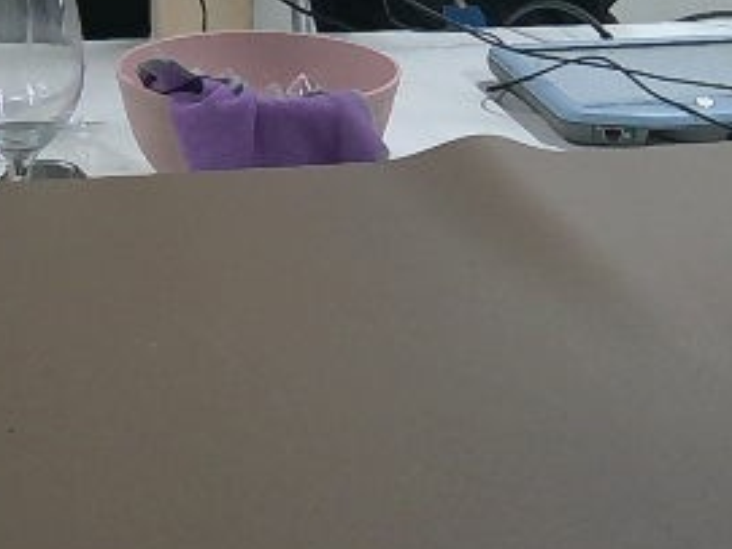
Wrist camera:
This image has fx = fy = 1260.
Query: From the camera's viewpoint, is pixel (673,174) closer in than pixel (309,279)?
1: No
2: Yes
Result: 1
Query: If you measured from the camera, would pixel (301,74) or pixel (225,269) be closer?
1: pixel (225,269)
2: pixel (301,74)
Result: 1
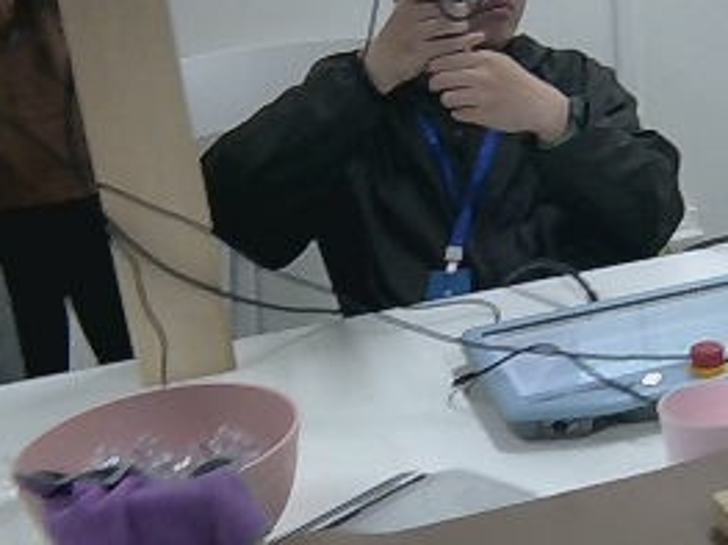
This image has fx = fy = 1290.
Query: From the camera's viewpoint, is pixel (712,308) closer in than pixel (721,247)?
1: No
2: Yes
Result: 2
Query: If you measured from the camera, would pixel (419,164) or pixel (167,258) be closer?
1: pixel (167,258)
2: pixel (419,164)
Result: 1
